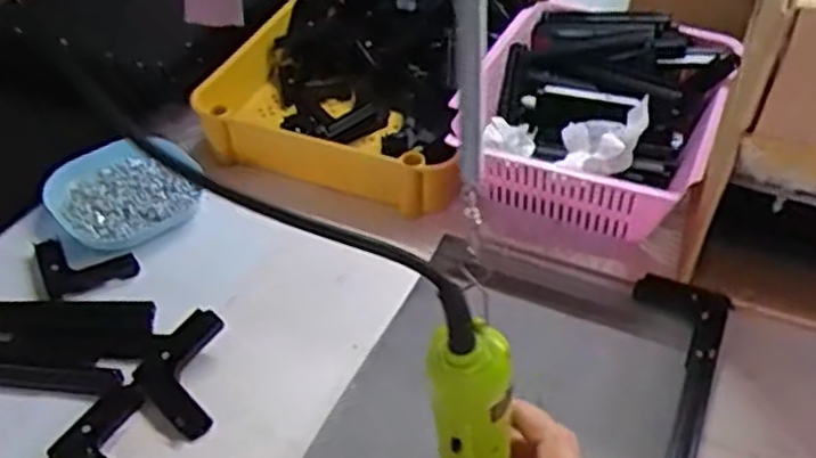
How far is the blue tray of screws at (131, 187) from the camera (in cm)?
76.5
